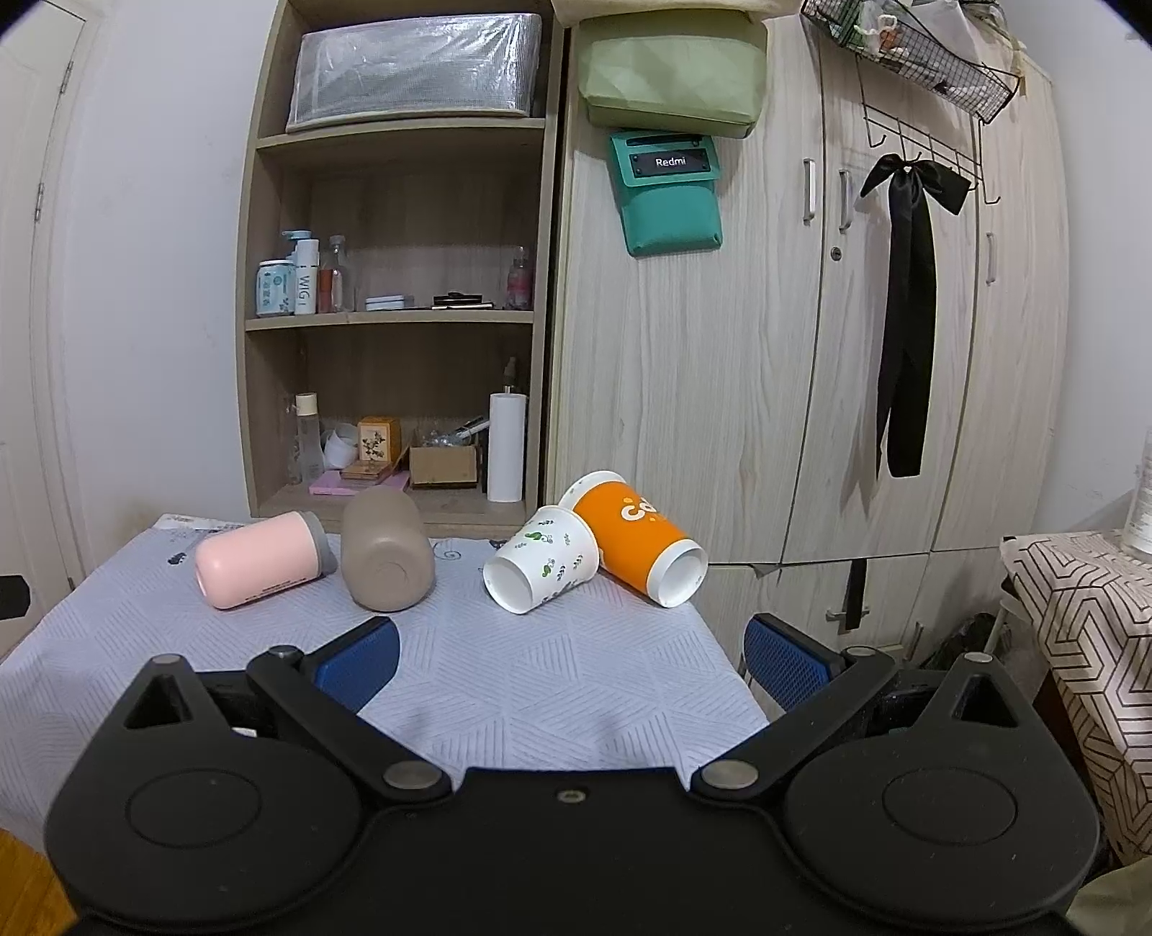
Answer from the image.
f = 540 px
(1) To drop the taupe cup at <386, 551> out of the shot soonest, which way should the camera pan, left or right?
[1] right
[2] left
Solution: 1
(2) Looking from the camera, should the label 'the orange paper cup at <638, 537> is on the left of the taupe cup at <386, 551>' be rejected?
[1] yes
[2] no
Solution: 1
